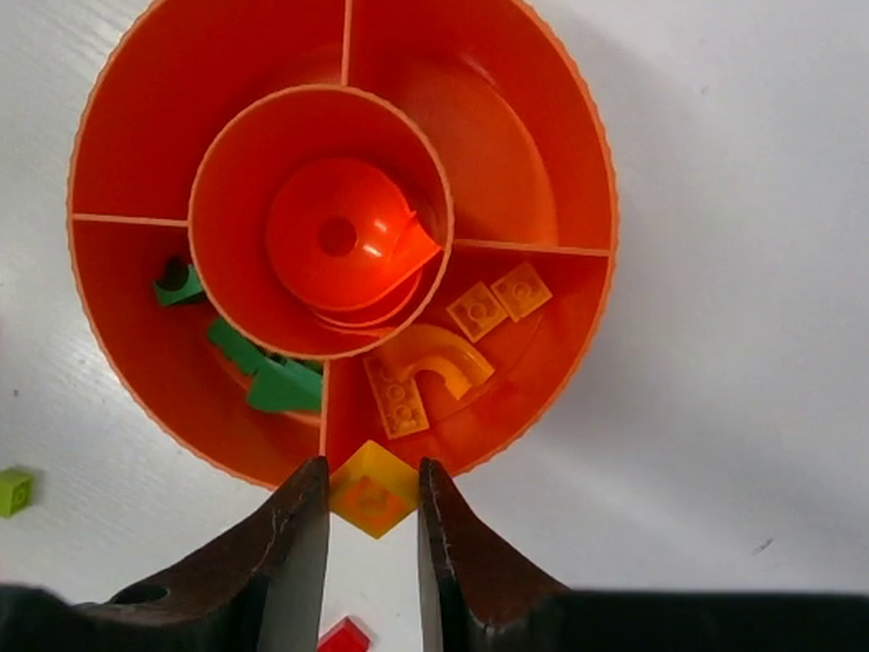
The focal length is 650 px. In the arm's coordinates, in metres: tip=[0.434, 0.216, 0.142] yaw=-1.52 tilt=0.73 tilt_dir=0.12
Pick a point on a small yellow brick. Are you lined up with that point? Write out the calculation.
Small yellow brick: at (373, 493)
Spot straight below the gripper: (372, 473)
Offset right in the picture ≈ 0.000 m
Offset up in the picture ≈ -0.004 m
Picture right, in the arm's axes = (cos(yaw), sin(yaw)) = (cos(-1.52), sin(-1.52)) = (0.051, -0.999)
Picture up, in the arm's axes = (-sin(yaw), cos(yaw)) = (0.999, 0.051)
Move = offset right · picture right + offset up · picture up = 0.000 · (0.051, -0.999) + (-0.004) · (0.999, 0.051) = (-0.004, 0.000) m
Goal = tip + move = (0.434, 0.216) + (-0.004, 0.000) = (0.430, 0.216) m
Distance to move = √((-0.004)² + 0.000²) = 0.004 m
Lined up (within 0.02 m)? 0.004 < 0.02, so yes
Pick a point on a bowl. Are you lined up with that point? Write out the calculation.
Bowl: at (184, 98)
Spot straight below the gripper: (372, 473)
Offset right in the picture ≈ -0.065 m
Offset up in the picture ≈ 0.100 m
Picture right, in the arm's axes = (cos(yaw), sin(yaw)) = (cos(-1.52), sin(-1.52)) = (0.051, -0.999)
Picture up, in the arm's axes = (-sin(yaw), cos(yaw)) = (0.999, 0.051)
Move = offset right · picture right + offset up · picture up = -0.065 · (0.051, -0.999) + 0.100 · (0.999, 0.051) = (0.097, 0.070) m
Goal = tip + move = (0.434, 0.216) + (0.097, 0.070) = (0.531, 0.286) m
Distance to move = √(0.097² + 0.070²) = 0.120 m
Lined up (within 0.02 m)? 0.120 ≥ 0.02, so no
